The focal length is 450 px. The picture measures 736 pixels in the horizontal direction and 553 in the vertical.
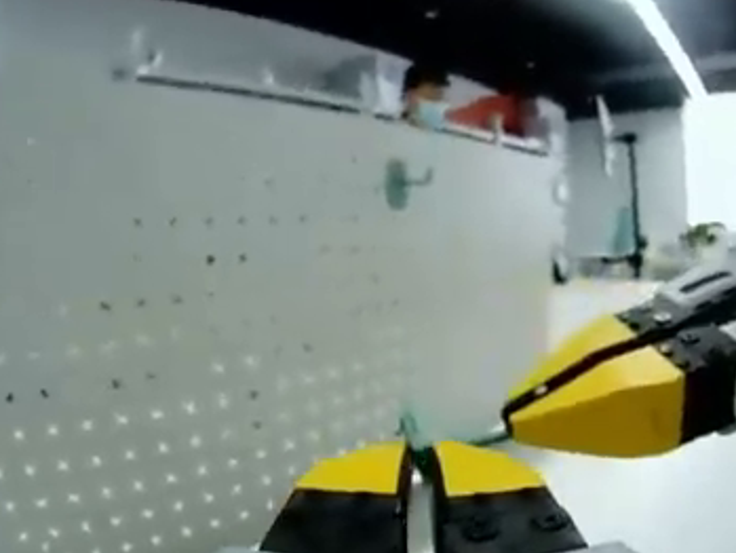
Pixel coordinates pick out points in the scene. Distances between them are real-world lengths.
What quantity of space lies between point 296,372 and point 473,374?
24.1 cm

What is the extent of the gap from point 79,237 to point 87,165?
0.04 meters

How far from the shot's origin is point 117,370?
25.4 cm

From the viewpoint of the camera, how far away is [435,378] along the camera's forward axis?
1.505 feet

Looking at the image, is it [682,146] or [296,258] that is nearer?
[296,258]

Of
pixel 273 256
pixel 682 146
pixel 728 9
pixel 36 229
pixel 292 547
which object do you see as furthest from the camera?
pixel 682 146

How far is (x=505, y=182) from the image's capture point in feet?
1.71

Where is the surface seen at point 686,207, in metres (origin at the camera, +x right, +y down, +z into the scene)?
(3.640, -0.713, 4.162)

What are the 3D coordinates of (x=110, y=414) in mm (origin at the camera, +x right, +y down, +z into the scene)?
(-171, 94, 251)

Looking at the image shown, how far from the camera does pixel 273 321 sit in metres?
0.33

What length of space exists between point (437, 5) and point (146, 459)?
11.935ft

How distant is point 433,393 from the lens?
45.9cm

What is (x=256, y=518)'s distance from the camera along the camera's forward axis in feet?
1.07

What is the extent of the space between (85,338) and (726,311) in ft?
1.06

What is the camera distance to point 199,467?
29.5cm

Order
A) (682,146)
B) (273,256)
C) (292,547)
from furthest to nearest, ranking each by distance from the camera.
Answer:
(682,146) → (273,256) → (292,547)

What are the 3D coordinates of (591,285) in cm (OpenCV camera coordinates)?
(93.4, 5.5, 172.1)

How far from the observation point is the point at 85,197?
0.766 ft

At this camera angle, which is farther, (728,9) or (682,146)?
(682,146)

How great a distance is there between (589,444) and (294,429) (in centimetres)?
28.3

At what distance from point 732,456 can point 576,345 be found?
46.7cm

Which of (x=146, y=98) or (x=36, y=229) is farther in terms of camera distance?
(x=146, y=98)

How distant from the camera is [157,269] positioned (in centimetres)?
27.0
